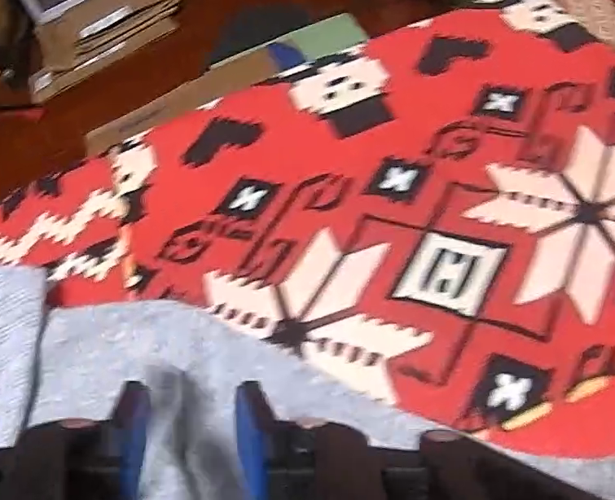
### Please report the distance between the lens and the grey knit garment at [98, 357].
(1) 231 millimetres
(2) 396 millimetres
1

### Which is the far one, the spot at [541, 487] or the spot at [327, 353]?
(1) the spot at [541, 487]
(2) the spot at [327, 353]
2

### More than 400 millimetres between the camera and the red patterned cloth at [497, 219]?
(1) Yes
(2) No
2

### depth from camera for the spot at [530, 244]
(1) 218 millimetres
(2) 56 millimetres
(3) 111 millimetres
1

